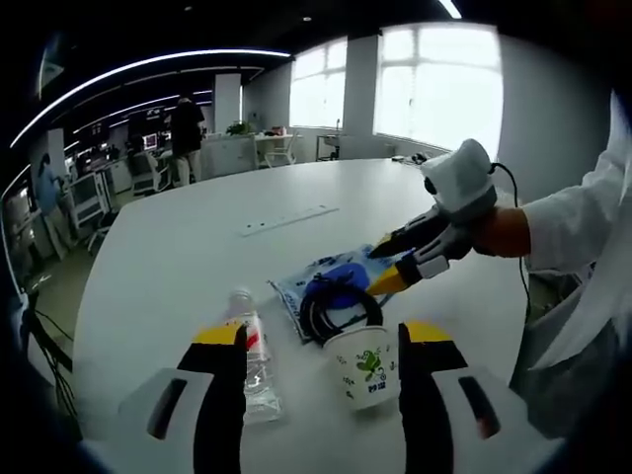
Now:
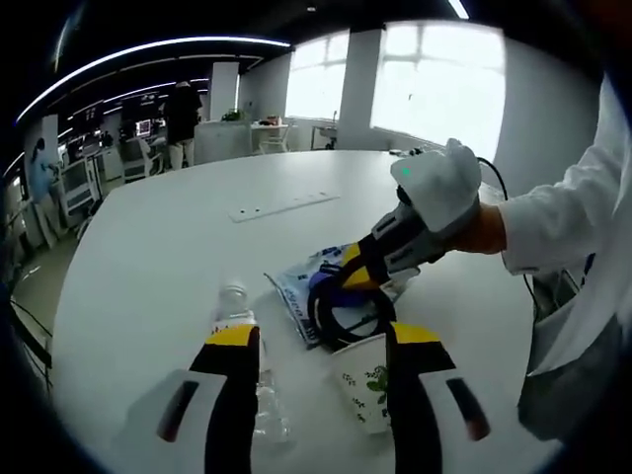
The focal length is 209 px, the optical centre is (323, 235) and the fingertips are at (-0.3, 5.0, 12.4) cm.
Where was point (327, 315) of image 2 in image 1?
[321, 316]
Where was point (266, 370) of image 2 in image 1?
[267, 359]
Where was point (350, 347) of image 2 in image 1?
[341, 335]
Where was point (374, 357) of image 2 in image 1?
[364, 344]
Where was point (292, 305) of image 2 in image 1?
[291, 307]
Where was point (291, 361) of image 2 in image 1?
[289, 354]
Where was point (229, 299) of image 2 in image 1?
[236, 302]
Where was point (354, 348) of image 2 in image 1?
[344, 335]
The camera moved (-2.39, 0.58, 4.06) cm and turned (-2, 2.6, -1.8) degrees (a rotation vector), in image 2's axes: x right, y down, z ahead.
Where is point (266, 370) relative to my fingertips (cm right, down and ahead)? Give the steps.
Same point in image 1: (267, 359)
Lens distortion: large, but it has little effect on this depth
With the camera's turn undone = (267, 359) rotated by (2, -2.6, 1.8) degrees = (254, 349)
Disparity in y = 349 - 370 = -21 px
Pixels from centre = 349 - 235 = 114 px
Depth = (focal length * move down - pixels from centre * move ahead) / disparity = (209 * 0.58 - 114 * 4.06) / (-21) = (121.22 - 462.84) / (-21) = -341.62 / (-21) = 16.3 cm
Right of the camera ≈ -5.4 cm
Down from the camera ≈ 12.9 cm
From the fingertips = (right, down, depth) - fingertips = (-5.4, 12.9, 16.3) - (-0.3, 5.0, 12.4) = (-5.1, 7.9, 3.9) cm
Between the fingers? no
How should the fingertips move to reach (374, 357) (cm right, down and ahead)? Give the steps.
Same point in image 1: (364, 344)
Lens distortion: too large to triangulate
Depth by eye ≈ 14.1 cm
Right of the camera ≈ 4.1 cm
Down from the camera ≈ 9.7 cm
From the fingertips = (right, down, depth) - fingertips = (4.1, 9.7, 14.1) - (-0.3, 5.0, 12.4) = (4.4, 4.7, 1.7) cm
Between the fingers? no
